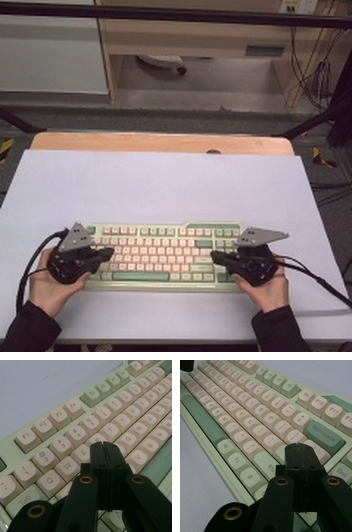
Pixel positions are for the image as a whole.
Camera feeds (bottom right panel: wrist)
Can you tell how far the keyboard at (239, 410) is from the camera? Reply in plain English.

Maybe 19.1 cm.

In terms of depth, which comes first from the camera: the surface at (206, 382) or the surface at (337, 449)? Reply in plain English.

The surface at (337, 449) is closest.

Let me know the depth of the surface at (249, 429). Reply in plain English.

Its depth is about 17.2 cm.

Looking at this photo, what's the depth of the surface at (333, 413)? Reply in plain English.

That's 14.6 cm.

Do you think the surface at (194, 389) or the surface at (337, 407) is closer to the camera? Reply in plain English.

It's the surface at (337, 407).

